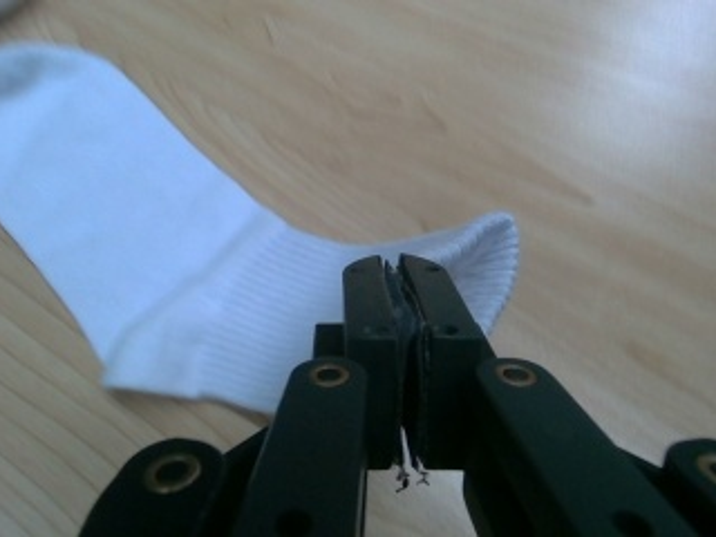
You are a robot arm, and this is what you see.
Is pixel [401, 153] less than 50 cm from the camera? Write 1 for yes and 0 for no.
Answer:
1
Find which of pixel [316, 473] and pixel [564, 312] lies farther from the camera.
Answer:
Pixel [564, 312].
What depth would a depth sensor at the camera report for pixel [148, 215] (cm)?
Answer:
20.4 cm.
